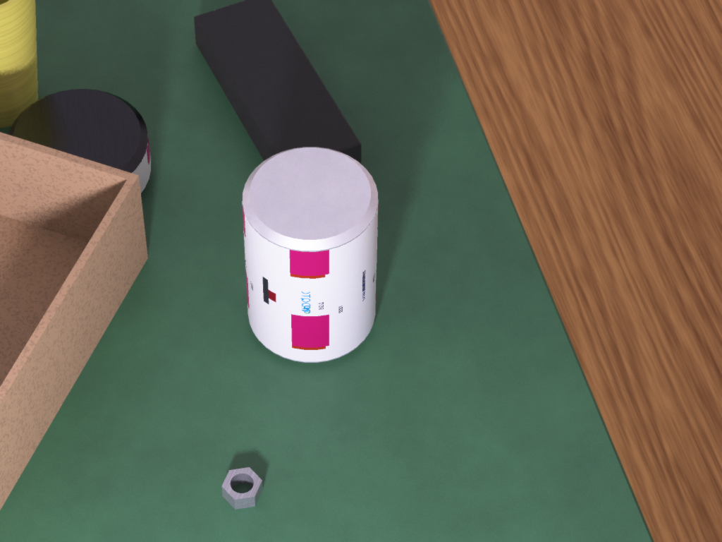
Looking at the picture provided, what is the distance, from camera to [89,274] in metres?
1.16

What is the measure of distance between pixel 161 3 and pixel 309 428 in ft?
1.15

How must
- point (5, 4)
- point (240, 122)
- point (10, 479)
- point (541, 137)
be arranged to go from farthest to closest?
point (541, 137) > point (240, 122) > point (5, 4) > point (10, 479)

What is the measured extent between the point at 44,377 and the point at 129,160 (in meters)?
0.17

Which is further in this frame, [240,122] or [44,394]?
[240,122]

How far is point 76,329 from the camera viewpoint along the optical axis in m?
1.17

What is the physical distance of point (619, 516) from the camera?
1139 millimetres

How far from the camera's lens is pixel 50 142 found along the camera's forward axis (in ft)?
4.12

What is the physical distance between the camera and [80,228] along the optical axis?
1.24 meters

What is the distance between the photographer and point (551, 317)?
1.22 meters

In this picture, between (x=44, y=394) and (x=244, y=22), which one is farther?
(x=244, y=22)

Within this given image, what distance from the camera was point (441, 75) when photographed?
4.404 feet

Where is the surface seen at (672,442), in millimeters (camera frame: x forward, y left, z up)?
(2072, -309, -170)

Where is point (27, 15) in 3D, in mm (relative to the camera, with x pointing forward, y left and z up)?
(1247, 199, 152)

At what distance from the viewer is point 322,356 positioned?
3.909ft

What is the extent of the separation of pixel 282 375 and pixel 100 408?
10.5cm

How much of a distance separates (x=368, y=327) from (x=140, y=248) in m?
0.14

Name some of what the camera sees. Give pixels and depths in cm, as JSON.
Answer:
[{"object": "can", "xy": [310, 253], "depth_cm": 111.8}]
